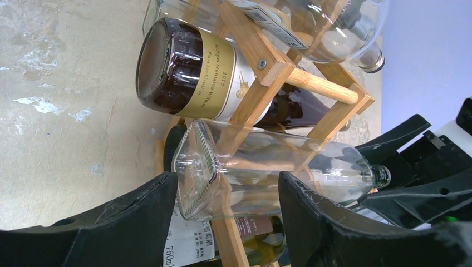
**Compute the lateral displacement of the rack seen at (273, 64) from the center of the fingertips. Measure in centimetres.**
2.9 centimetres right.

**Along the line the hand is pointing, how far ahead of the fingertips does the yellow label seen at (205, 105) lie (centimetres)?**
Around 6.4 centimetres.

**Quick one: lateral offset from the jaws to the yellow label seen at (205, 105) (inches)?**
0.7 inches left.

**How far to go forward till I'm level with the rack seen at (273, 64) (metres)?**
Around 0.056 metres.

